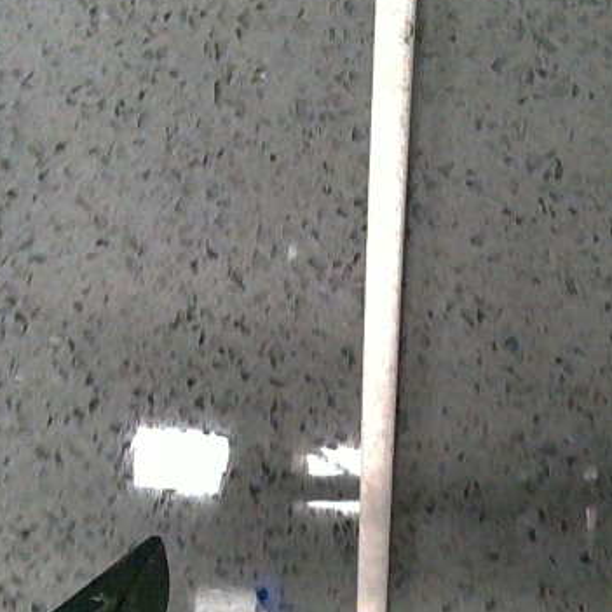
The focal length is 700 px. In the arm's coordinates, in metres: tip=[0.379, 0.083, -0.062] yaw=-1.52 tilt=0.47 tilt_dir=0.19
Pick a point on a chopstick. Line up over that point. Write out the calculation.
Chopstick: pixel (382, 375)
Going straight down, the gripper lands at: (435, 502)
Error right in the image ≈ -0.011 m
Error up in the image ≈ 0.026 m
Image right, in the arm's axes = (cos(yaw), sin(yaw)) = (cos(-1.52), sin(-1.52)) = (0.051, -0.999)
Image up, in the arm's axes = (-sin(yaw), cos(yaw)) = (0.999, 0.051)
Move = error right · image right + error up · image up = -0.011 · (0.051, -0.999) + 0.026 · (0.999, 0.051) = (0.025, 0.012) m
Target = tip + move = (0.379, 0.083) + (0.025, 0.012) = (0.404, 0.095) m
Length of the move = √(0.025² + 0.012²) = 0.028 m
Lined up to begin with (within 0.02 m)? 0.028 ≥ 0.02, so no
